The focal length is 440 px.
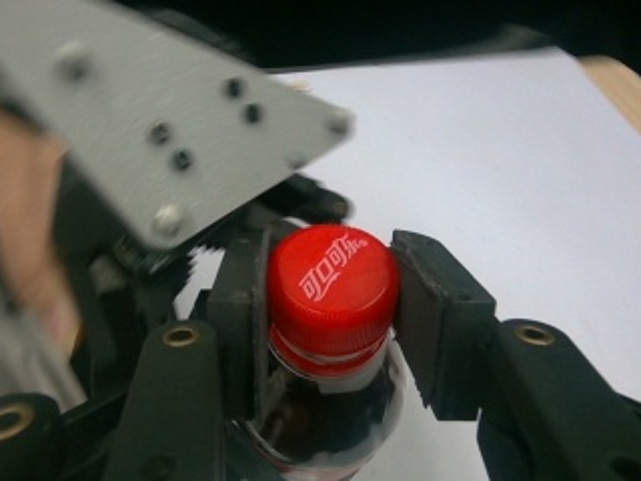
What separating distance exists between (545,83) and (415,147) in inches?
8.10

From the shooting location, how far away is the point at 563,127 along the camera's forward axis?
482 mm

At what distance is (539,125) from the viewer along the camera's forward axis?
0.480 meters

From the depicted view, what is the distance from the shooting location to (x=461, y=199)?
0.411m

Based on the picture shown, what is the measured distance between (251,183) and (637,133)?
539 millimetres

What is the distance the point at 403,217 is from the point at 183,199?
31.9 cm

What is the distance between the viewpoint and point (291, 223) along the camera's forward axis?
16.6 centimetres

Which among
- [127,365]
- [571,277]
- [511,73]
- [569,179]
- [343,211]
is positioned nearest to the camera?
[127,365]

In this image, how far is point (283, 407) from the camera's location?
0.109m

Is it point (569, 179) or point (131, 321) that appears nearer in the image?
point (131, 321)

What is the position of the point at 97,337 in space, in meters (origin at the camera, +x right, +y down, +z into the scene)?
(-0.068, 0.029, 0.127)

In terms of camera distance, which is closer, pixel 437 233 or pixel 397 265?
pixel 397 265

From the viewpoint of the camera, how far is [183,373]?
60 mm

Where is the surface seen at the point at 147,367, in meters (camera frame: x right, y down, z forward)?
(-0.025, 0.018, 0.060)

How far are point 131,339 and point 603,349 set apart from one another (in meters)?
0.347

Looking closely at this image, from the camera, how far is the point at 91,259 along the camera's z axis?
131 mm

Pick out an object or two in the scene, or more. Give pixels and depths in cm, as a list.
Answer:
- red cap (331, 283): 9.1 cm

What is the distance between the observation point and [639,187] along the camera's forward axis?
1.450 ft
